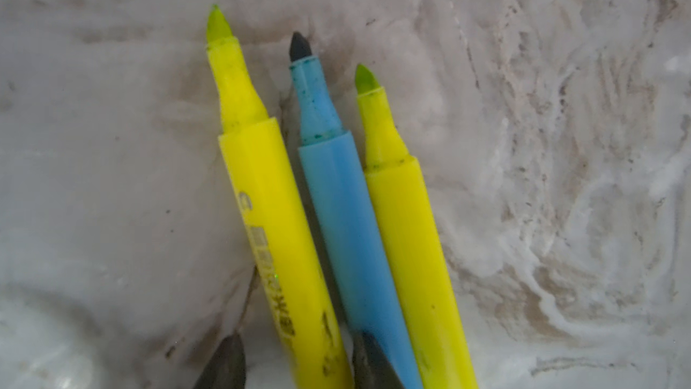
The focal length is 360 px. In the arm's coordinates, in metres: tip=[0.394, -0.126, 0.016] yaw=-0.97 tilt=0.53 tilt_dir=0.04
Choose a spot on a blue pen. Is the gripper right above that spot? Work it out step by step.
Blue pen: pixel (329, 156)
Going straight down, the gripper lands at: (298, 362)
Offset right in the picture ≈ 0.007 m
Offset up in the picture ≈ 0.050 m
Picture right, in the arm's axes = (cos(yaw), sin(yaw)) = (cos(-0.97), sin(-0.97)) = (0.565, -0.825)
Picture up, in the arm's axes = (-sin(yaw), cos(yaw)) = (0.825, 0.565)
Move = offset right * picture right + offset up * picture up = 0.007 * (0.565, -0.825) + 0.050 * (0.825, 0.565) = (0.045, 0.022) m
Target = tip + move = (0.394, -0.126) + (0.045, 0.022) = (0.439, -0.104) m
Length of the move = sqrt(0.045^2 + 0.022^2) = 0.050 m
Lined up (within 0.02 m)? 0.050 >= 0.02, so no
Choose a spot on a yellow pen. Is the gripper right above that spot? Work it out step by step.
Yellow pen: pixel (254, 152)
Going straight down, the gripper lands at: (298, 362)
Offset right in the picture ≈ -0.012 m
Offset up in the picture ≈ 0.050 m
Picture right, in the arm's axes = (cos(yaw), sin(yaw)) = (cos(-0.97), sin(-0.97)) = (0.565, -0.825)
Picture up, in the arm's axes = (-sin(yaw), cos(yaw)) = (0.825, 0.565)
Move = offset right * picture right + offset up * picture up = -0.012 * (0.565, -0.825) + 0.050 * (0.825, 0.565) = (0.034, 0.038) m
Target = tip + move = (0.394, -0.126) + (0.034, 0.038) = (0.428, -0.088) m
Length of the move = sqrt(0.034^2 + 0.038^2) = 0.051 m
Lined up (within 0.02 m)? 0.051 >= 0.02, so no
